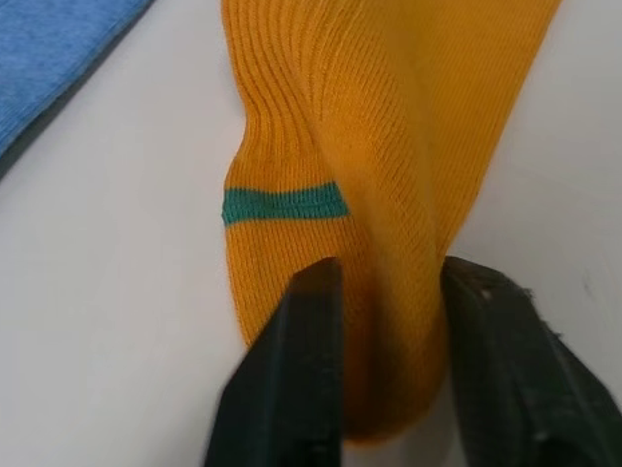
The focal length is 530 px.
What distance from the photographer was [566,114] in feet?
0.373

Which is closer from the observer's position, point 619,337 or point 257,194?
point 619,337

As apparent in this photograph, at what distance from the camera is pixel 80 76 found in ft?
0.488

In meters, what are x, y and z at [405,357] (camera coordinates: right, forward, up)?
(0.015, 0.086, -0.020)

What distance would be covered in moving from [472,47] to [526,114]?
20mm

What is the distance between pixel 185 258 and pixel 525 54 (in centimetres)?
9.1

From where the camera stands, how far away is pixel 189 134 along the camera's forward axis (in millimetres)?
131

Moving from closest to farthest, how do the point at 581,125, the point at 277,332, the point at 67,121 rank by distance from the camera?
the point at 277,332
the point at 581,125
the point at 67,121

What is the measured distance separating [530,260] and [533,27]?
0.206ft

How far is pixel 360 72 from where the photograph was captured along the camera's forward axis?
99mm

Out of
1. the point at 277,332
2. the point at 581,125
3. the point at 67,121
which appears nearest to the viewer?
the point at 277,332

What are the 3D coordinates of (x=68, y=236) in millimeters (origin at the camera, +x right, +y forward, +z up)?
(-56, 124, -1)

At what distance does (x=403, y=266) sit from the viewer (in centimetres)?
8.8

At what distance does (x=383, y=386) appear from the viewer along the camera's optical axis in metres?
0.087

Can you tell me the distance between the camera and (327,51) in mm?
102

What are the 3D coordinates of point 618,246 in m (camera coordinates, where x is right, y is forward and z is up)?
(0.060, 0.100, -0.003)

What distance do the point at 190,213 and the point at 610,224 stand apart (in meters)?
0.089

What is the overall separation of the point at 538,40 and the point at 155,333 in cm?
11.0

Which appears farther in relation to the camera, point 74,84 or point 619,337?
point 74,84

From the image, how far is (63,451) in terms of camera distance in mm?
102

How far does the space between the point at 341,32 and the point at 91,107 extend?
0.251 feet

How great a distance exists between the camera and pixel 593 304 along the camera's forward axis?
0.095m
